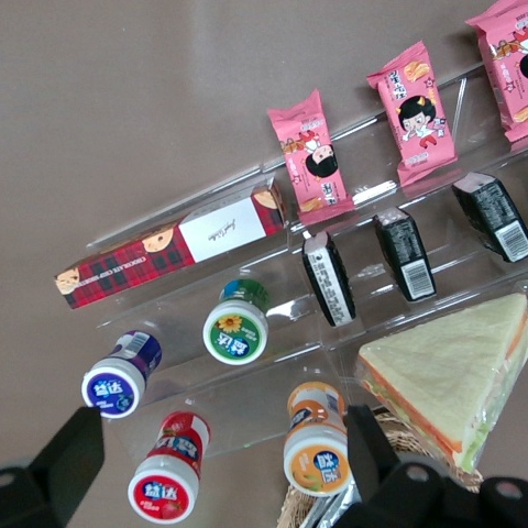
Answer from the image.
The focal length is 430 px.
hand lateral shift for the sandwich @ [444, 373] (centimeters; positive means left)	-14.6
the sandwich @ [444, 373] range from camera (centimeters)	30.6
